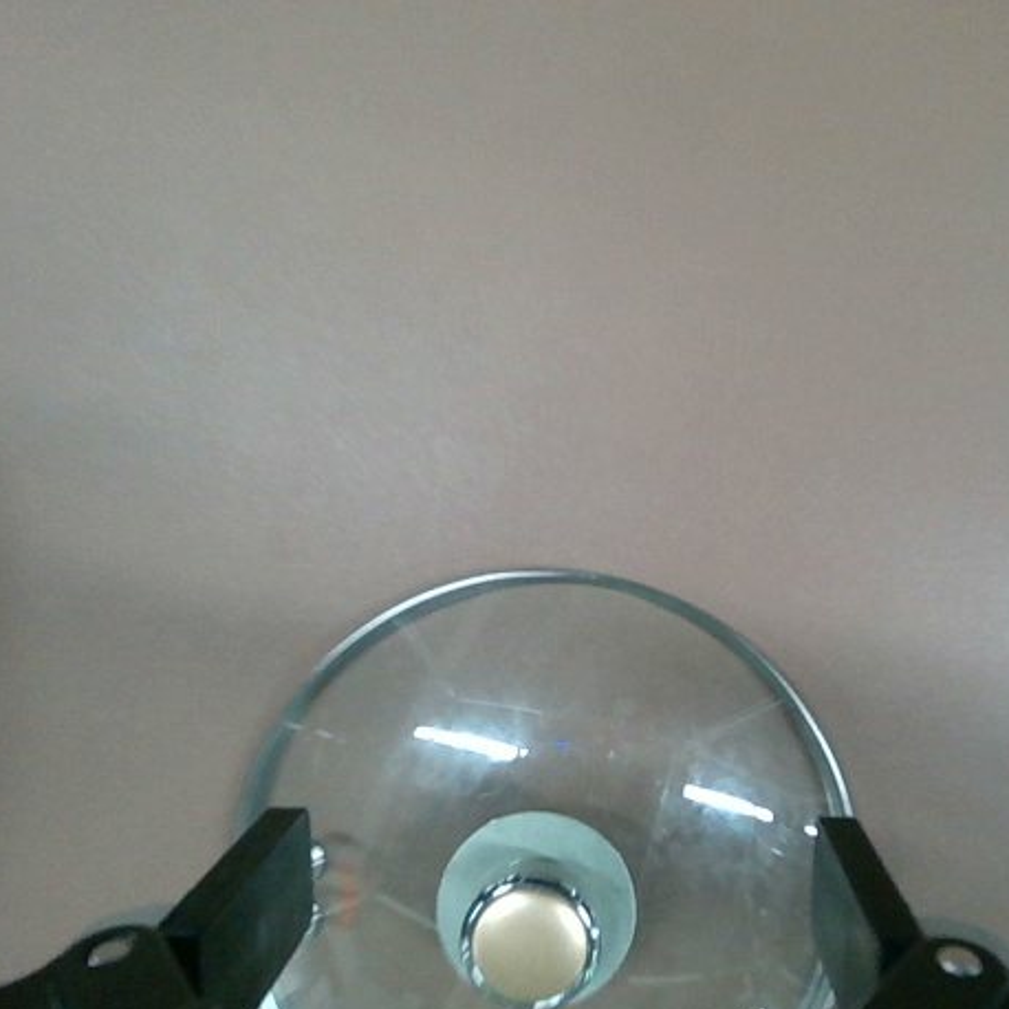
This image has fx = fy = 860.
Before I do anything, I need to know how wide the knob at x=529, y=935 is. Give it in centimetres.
Approx. 4.2 cm.

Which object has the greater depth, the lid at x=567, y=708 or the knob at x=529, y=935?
The lid.

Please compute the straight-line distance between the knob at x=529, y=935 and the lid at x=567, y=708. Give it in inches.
Approx. 3.4 in.

